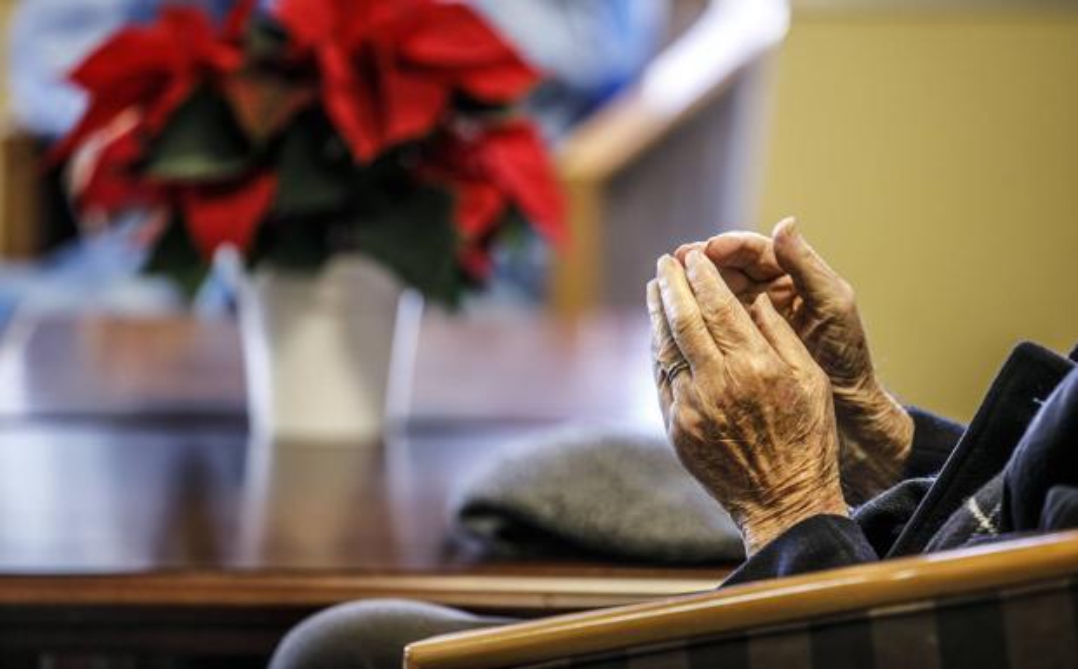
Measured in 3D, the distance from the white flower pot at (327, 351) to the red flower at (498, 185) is 0.6 ft.
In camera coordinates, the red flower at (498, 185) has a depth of 7.4 ft.
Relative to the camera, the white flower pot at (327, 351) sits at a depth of 7.4 ft.
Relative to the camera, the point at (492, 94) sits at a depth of 7.3 ft.
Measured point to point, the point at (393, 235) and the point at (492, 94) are 0.5 ft apart.
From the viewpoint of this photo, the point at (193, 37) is 7.2 ft away.
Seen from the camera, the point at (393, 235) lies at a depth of 7.3 ft.
